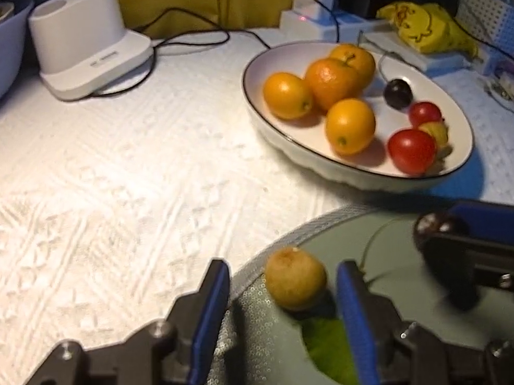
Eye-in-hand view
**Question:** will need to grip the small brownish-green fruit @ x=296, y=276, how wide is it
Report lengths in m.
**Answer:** 0.027 metres

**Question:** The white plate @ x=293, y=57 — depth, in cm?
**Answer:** 26.1 centimetres

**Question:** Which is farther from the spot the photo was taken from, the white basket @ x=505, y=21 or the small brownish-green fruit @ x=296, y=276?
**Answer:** the white basket

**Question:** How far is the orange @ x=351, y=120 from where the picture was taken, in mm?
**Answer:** 187 millimetres

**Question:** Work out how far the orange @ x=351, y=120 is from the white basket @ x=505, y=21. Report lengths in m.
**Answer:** 0.392 metres

